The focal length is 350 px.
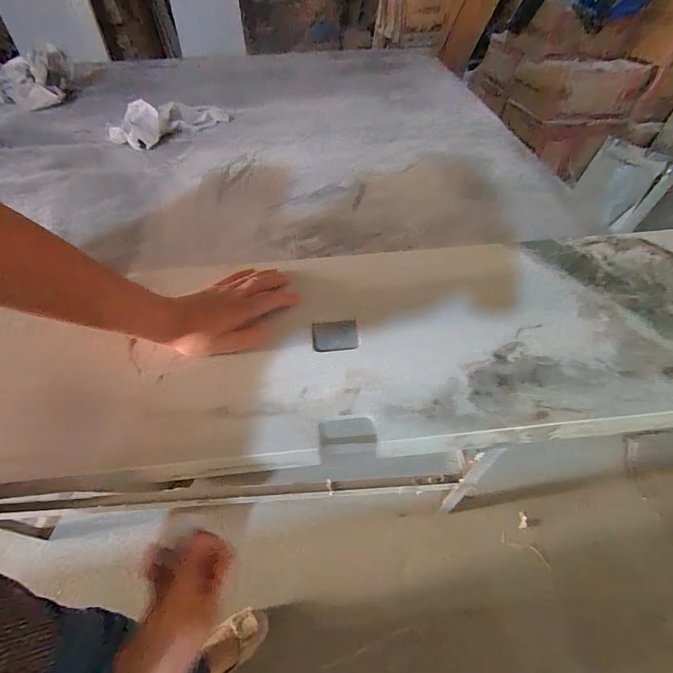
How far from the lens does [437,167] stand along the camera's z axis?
683 millimetres

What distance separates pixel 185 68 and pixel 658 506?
193.8 centimetres

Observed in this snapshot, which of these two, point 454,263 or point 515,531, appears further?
point 515,531

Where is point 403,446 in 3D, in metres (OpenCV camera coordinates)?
(0.065, 0.107, 0.340)

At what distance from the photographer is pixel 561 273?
47.9 centimetres

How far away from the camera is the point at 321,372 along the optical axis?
15.19 inches

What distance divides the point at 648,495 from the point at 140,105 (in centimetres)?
165.9

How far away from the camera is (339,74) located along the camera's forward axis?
4.026 ft

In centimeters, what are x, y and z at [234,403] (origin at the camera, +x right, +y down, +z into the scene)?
(-10.6, 7.0, 36.2)

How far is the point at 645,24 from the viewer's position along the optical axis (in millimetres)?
1244

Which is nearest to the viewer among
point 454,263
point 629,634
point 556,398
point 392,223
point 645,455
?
point 556,398

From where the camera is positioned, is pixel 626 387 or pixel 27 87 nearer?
pixel 626 387

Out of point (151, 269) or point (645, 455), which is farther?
point (645, 455)

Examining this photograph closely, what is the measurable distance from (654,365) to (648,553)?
3.048ft

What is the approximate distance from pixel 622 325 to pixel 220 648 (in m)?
1.019

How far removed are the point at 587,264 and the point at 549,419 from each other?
28.6 centimetres

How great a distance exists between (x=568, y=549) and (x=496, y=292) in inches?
38.78

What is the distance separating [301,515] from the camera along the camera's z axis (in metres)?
1.054

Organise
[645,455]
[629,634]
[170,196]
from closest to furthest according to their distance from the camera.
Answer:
[170,196] → [629,634] → [645,455]

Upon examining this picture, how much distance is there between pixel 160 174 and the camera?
2.298ft

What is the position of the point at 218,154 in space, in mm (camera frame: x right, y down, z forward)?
(-258, -399, 764)

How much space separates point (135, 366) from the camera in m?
0.395

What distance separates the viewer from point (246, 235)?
568 mm
